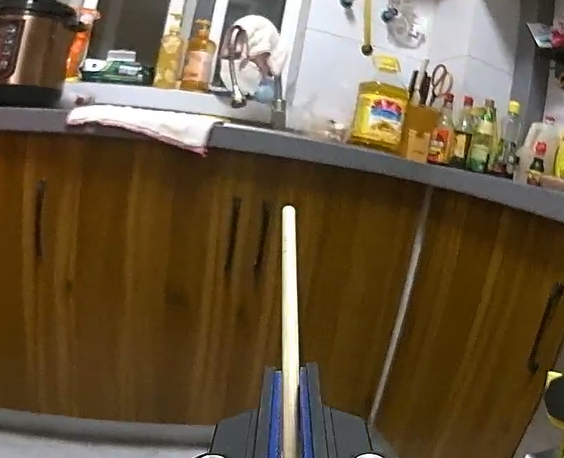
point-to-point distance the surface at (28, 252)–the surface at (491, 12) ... 152.7 centimeters
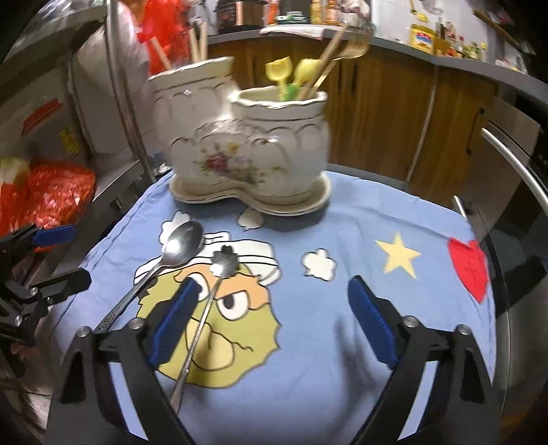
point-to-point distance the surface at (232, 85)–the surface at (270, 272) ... 17.1 centimeters
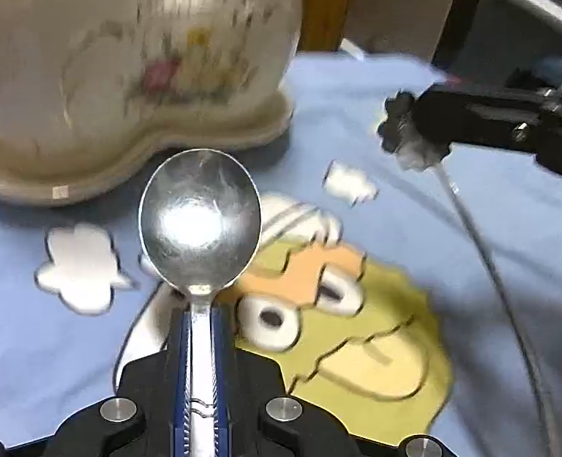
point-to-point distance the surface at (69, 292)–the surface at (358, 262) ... 13.2 centimeters
